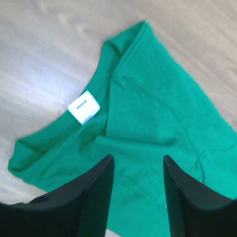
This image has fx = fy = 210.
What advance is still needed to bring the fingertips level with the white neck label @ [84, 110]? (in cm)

10.8 cm

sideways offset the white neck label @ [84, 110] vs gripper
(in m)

left 0.070 m

